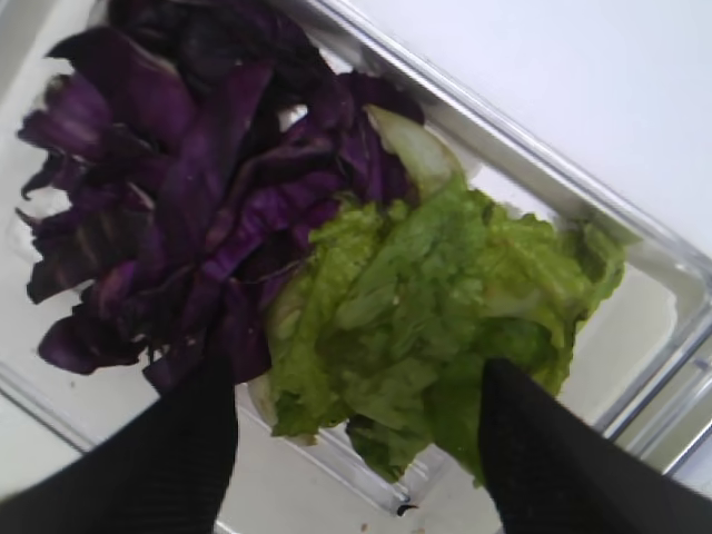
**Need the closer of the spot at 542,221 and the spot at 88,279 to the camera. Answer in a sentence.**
That would be the spot at 542,221.

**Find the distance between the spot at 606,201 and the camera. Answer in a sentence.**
It's 153mm away.

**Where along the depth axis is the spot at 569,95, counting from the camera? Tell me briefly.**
170mm from the camera.

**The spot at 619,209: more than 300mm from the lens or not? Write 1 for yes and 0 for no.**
0

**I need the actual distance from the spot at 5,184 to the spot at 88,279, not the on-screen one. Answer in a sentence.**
The distance is about 54mm.

